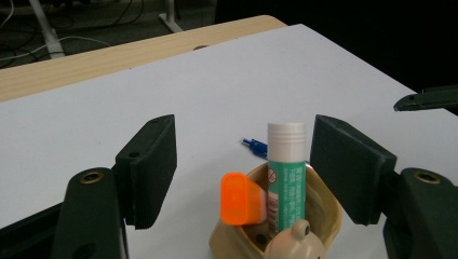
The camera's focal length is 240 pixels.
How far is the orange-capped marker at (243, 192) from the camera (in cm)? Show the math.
True size ~ 2.3 cm
Opposite edges: (243, 173), (243, 225)
Size in pixels = 225 - 173 = 52 px
Distance from the camera = focal length * true size / size in pixels = 240 * 2.3 / 52 = 10.6 cm
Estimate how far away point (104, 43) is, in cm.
142.0
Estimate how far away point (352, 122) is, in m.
0.333
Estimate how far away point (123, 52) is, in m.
0.394
